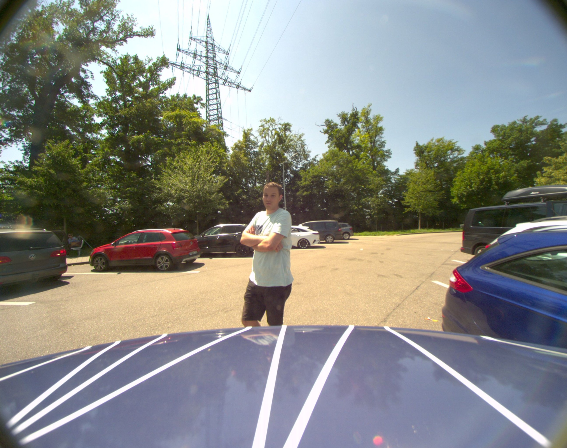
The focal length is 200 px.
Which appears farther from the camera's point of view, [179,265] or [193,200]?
[193,200]

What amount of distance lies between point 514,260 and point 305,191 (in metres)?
25.7

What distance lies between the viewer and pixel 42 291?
18.3 feet

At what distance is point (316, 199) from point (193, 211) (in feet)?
52.9

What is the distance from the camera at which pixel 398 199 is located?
33.6 m

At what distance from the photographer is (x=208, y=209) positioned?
16.3 metres

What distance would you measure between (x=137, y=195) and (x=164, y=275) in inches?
690

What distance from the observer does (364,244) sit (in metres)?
14.5

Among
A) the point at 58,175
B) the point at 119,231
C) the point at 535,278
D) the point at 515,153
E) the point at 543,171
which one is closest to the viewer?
the point at 535,278

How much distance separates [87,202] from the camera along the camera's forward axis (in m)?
12.3

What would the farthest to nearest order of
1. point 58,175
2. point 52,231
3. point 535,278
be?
point 52,231
point 58,175
point 535,278

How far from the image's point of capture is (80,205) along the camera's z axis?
12.5 metres

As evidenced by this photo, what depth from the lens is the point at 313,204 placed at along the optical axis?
26.4m

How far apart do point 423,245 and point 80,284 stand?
16.7 meters

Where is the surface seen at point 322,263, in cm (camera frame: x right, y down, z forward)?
(157, 153, 823)

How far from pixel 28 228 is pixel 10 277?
17.4 meters

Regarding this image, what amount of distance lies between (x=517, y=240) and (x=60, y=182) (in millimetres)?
18705

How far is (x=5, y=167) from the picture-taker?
1809cm

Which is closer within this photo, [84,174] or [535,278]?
[535,278]

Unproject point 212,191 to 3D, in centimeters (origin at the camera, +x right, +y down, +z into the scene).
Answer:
(-600, -287, 1647)

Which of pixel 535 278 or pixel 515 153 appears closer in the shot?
pixel 535 278

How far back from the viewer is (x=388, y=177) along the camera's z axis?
36687 millimetres

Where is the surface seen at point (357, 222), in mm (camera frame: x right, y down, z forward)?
(11555, -638, 31685)
